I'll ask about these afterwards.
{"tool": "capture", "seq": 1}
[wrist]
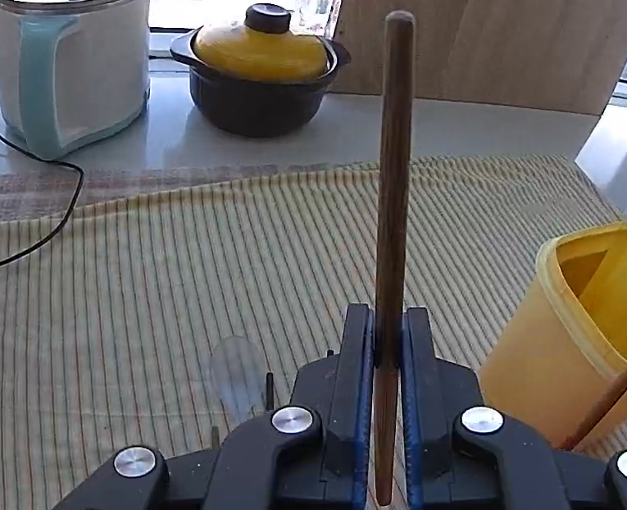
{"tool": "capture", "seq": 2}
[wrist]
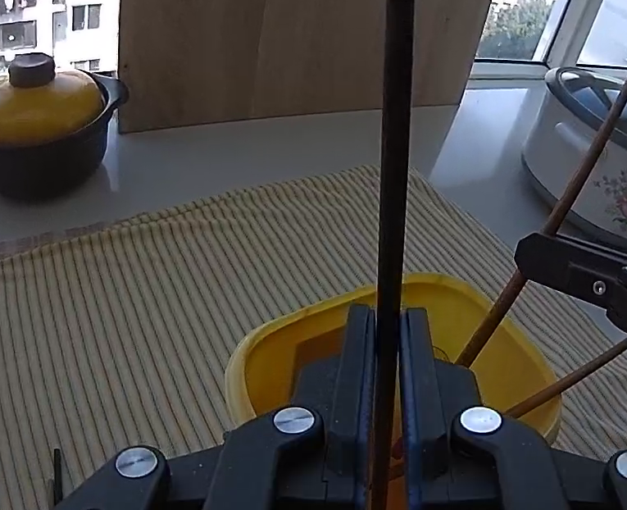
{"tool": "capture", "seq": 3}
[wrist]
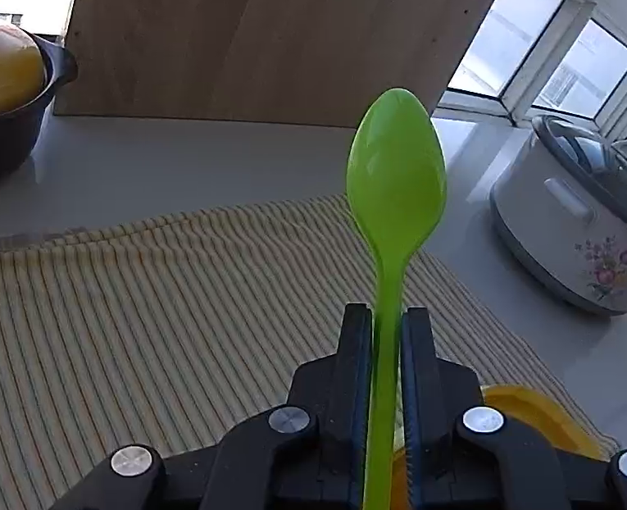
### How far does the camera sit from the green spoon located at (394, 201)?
13.0 cm

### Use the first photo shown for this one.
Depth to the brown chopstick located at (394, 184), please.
9.8 cm

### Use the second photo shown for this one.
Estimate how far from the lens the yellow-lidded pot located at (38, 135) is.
40.0 cm

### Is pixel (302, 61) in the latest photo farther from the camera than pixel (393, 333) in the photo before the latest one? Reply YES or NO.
YES

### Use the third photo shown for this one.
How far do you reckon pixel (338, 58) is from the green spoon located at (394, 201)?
49.4 cm

